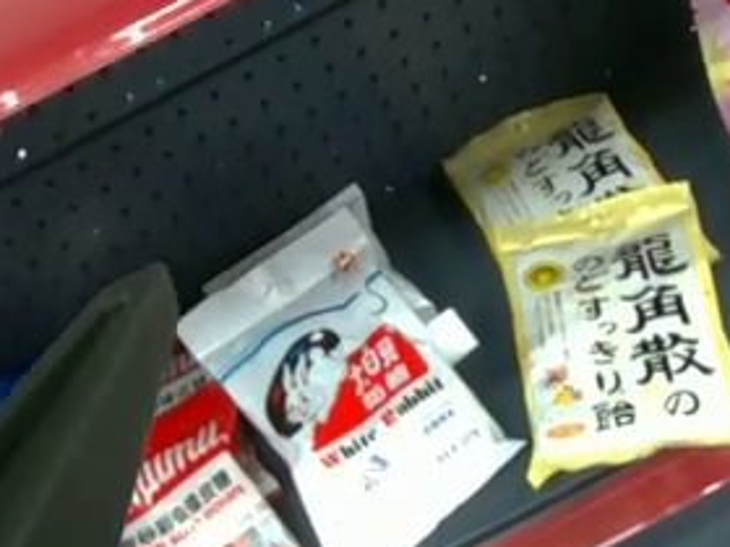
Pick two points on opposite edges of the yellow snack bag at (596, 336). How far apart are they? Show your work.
True size ≈ 12.2 cm
Opposite edges: (520, 352), (719, 311)
Size in the image = √((719 − 520)² + (352 − 311)²) = 203 px
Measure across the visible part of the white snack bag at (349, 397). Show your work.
True size ≈ 11.4 cm
Opposite edges: (277, 449), (428, 342)
Size in the image = √((428 − 277)² + (449 − 342)²) = 185 px
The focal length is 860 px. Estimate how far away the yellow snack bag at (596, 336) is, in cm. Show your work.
Distance from the camera = focal length × true size / size in the image = 860 × 12.2 / 203 = 51.7 cm
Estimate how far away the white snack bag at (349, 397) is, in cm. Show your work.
Distance from the camera = focal length × true size / size in the image = 860 × 11.4 / 185 = 53.0 cm
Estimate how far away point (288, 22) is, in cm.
54.1
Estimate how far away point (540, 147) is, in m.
0.629
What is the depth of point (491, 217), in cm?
60.9
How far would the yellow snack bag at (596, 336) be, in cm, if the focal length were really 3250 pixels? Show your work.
Distance from the camera = focal length × true size / size in the image = 3250 × 12.2 / 203 = 195.3 cm
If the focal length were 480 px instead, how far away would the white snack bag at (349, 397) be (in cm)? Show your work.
Distance from the camera = focal length × true size / size in the image = 480 × 11.4 / 185 = 29.6 cm
